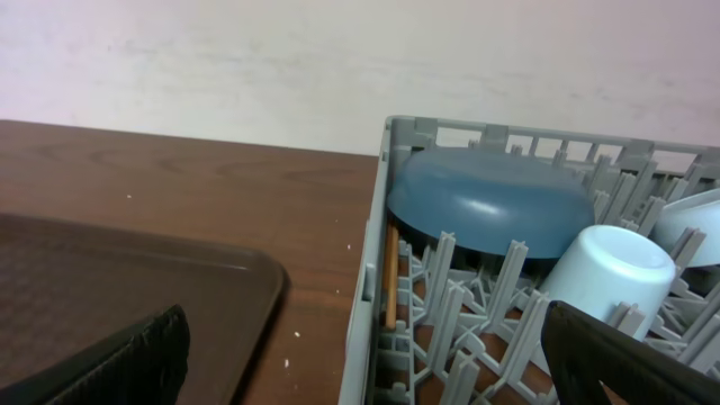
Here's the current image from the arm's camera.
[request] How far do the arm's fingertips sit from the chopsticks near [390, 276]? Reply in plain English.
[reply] The chopsticks near [390, 276] is 23.7 cm away.
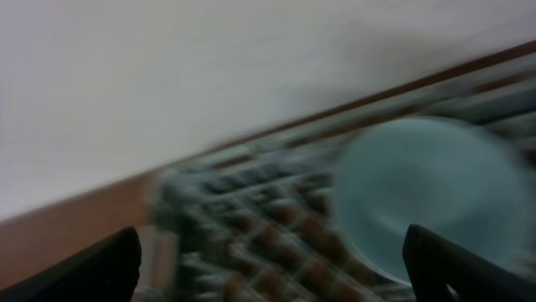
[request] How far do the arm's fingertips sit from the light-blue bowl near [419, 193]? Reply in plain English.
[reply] The light-blue bowl near [419, 193] is 26.3 cm away.
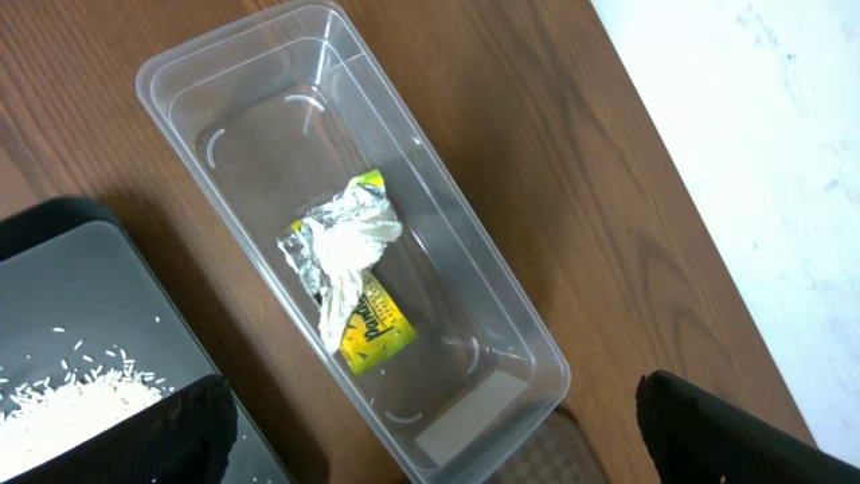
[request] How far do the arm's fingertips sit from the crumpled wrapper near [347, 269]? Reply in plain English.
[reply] The crumpled wrapper near [347, 269] is 22.7 cm away.
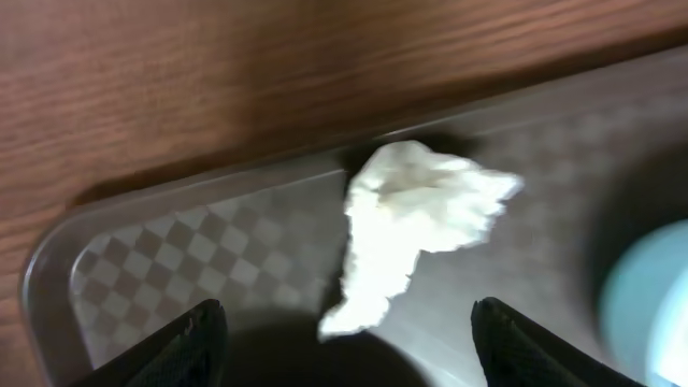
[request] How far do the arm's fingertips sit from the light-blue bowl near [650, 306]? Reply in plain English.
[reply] The light-blue bowl near [650, 306] is 14.2 cm away.
